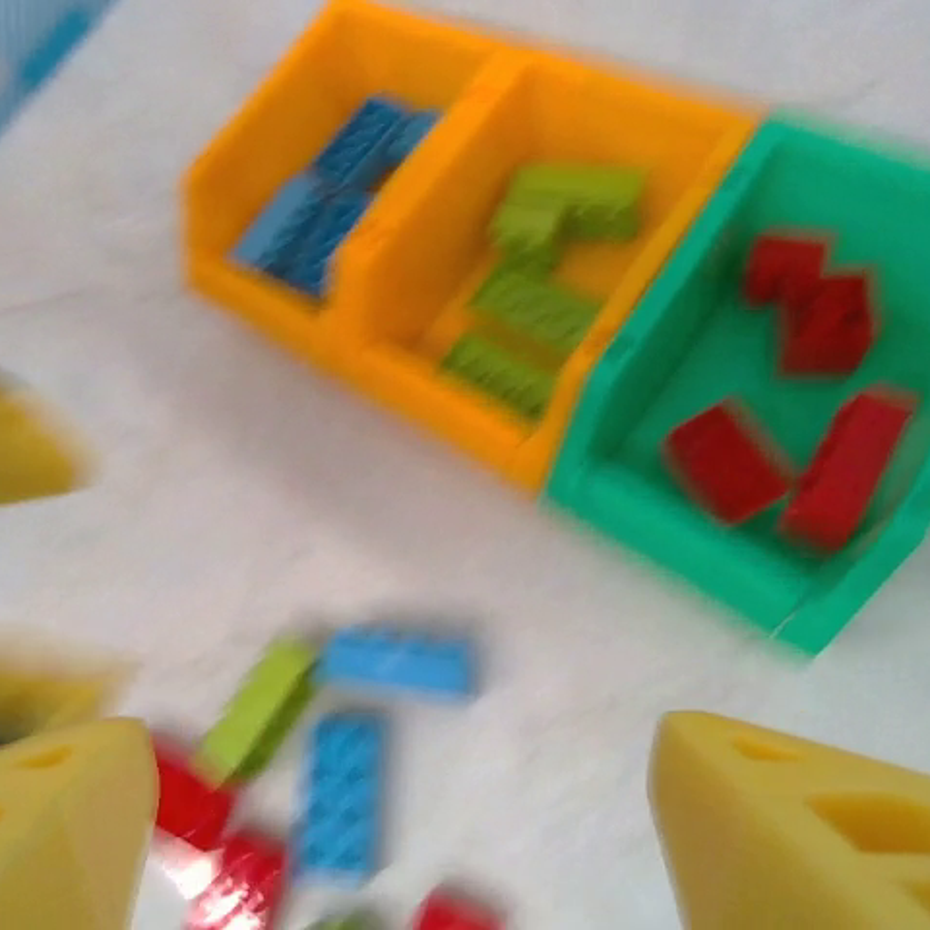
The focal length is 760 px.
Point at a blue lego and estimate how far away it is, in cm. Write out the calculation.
Pixel: (340, 824)
Endpoints: (335, 879), (344, 712)
Size in pixels = sqrt((344 - 335)^2 + (879 - 712)^2) = 167 px
True size ≈ 6.7 cm
Depth = focal length * true size / size in pixels = 760 * 6.7 / 167 = 30.5 cm
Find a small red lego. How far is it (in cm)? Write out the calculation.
Pixel: (834, 493)
Endpoints: (810, 545), (881, 390)
Size in pixels = sqrt((881 - 810)^2 + (545 - 390)^2) = 170 px
True size ≈ 6.9 cm
Depth = focal length * true size / size in pixels = 760 * 6.9 / 170 = 30.8 cm
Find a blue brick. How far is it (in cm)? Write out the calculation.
Pixel: (433, 667)
Endpoints: (321, 655), (473, 669)
Size in pixels = sqrt((473 - 321)^2 + (669 - 655)^2) = 153 px
True size ≈ 6.8 cm
Depth = focal length * true size / size in pixels = 760 * 6.8 / 153 = 33.8 cm
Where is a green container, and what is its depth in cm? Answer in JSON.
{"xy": [929, 227], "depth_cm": 29.6}
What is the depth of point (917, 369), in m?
0.33
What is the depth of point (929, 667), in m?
0.29
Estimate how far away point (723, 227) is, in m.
0.30
